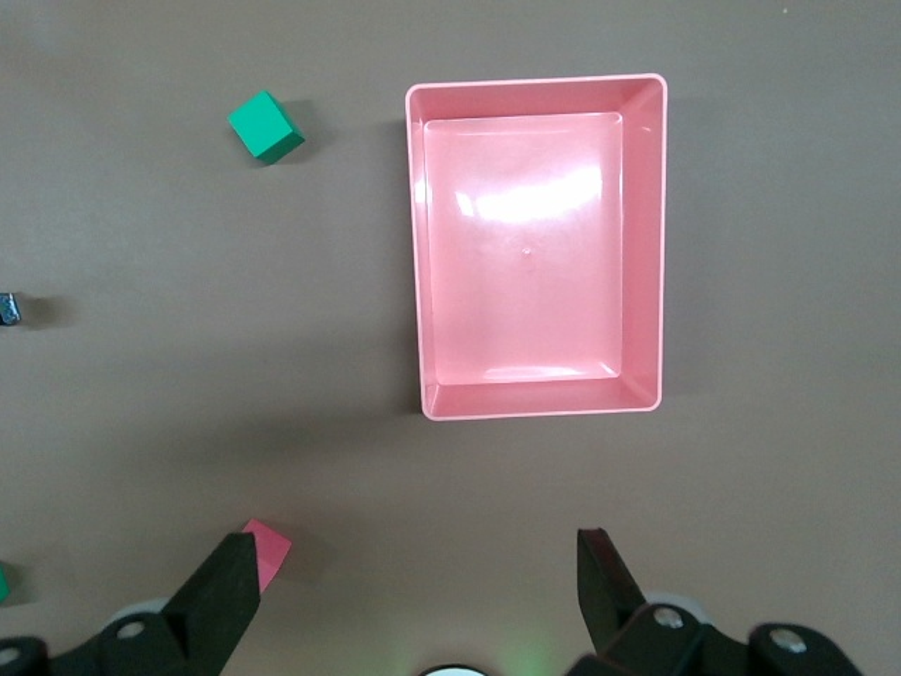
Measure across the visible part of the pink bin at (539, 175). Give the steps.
True size ≈ 32.4 cm
Edges: (535, 80), (550, 413)
Apparent size = √((550 − 535)² + (413 − 80)²) = 333 px
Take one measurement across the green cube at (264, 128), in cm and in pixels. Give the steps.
True size ≈ 5.2 cm
Edges: (245, 143), (286, 113)
Apparent size = √((286 − 245)² + (143 − 113)²) = 51 px
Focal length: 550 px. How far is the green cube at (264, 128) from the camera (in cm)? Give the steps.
Depth = focal length × true size ÷ apparent size = 550 × 5.2 ÷ 51 = 56.1 cm
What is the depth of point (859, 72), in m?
0.576
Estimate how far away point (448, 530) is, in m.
0.674
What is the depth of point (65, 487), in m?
0.667
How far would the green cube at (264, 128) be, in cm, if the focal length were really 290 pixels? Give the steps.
Depth = focal length × true size ÷ apparent size = 290 × 5.2 ÷ 51 = 29.6 cm
